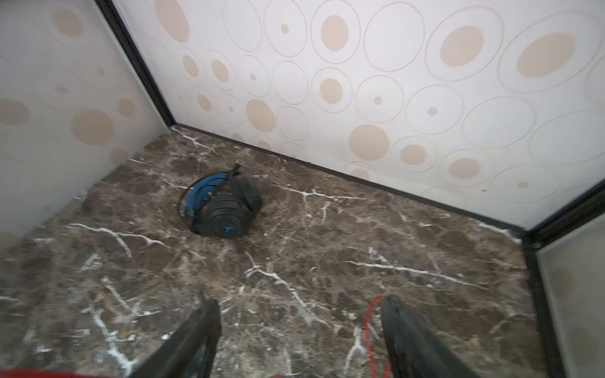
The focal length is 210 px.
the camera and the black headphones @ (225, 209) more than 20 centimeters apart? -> Yes.
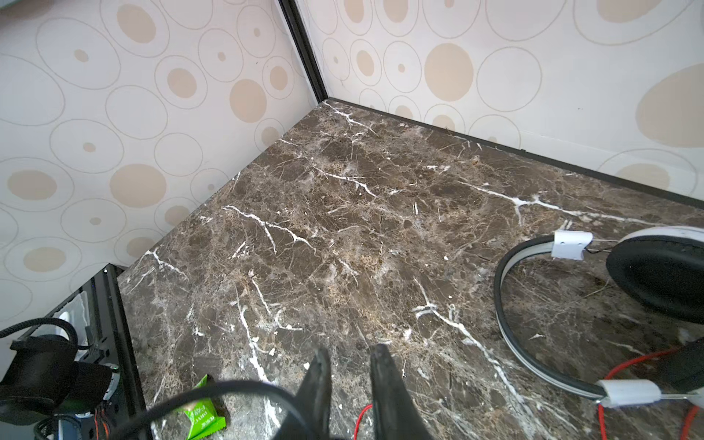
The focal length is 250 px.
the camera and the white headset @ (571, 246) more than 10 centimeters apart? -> Yes.
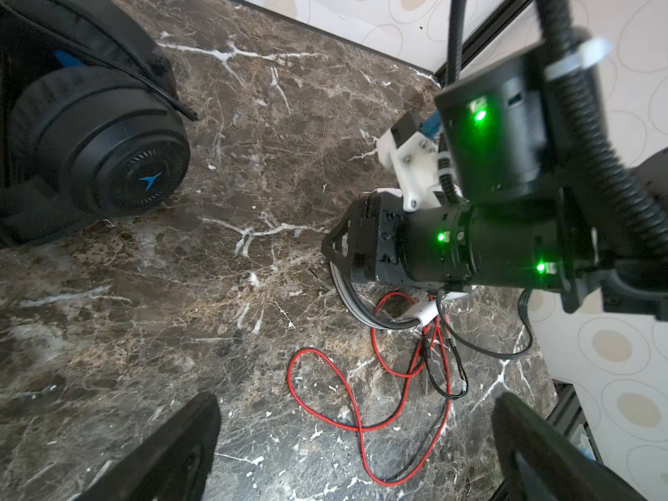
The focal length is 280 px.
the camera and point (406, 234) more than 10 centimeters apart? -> Yes.
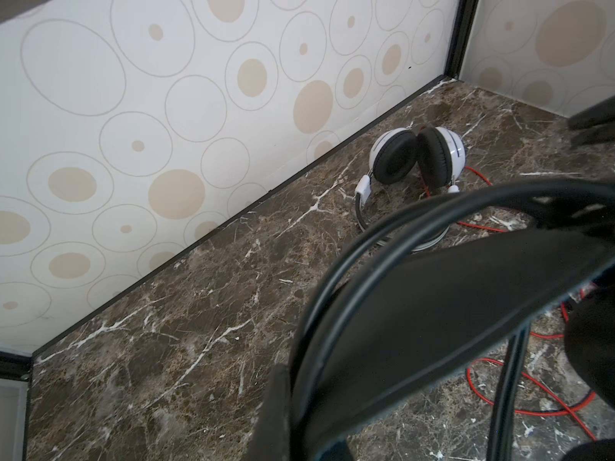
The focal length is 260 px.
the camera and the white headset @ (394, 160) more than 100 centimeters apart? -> No.
